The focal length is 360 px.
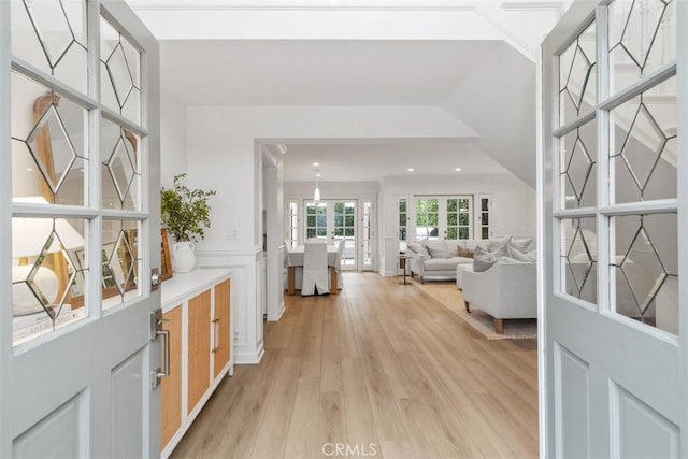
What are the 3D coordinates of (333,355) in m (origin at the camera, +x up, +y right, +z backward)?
(-1.15, -0.09, -3.27)

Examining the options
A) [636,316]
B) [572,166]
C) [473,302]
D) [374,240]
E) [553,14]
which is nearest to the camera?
[636,316]

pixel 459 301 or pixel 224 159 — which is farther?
pixel 459 301

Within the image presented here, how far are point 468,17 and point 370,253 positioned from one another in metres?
7.86

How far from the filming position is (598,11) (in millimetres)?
1008

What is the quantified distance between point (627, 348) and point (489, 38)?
1.66 m

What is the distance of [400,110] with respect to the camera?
3.13 metres

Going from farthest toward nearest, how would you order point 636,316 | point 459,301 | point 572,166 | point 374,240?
1. point 374,240
2. point 459,301
3. point 572,166
4. point 636,316

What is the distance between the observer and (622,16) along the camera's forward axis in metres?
1.03

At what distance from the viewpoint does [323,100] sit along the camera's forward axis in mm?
2943

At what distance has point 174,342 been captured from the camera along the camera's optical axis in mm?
1751

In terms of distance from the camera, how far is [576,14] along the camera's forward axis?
3.64 ft

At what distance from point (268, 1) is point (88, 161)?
144 centimetres

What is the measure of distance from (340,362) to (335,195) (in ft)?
21.8

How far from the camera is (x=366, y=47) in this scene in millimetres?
2014

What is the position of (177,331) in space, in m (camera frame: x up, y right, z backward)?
(-0.51, -0.83, -1.79)

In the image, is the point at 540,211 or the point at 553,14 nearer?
the point at 540,211

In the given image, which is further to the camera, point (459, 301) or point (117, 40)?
point (459, 301)

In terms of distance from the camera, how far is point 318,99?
9.55ft

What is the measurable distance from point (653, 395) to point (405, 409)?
172 centimetres

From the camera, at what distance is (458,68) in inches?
89.8

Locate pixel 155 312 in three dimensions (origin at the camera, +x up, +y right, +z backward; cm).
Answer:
(-28, -63, -119)

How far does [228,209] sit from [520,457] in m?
2.69
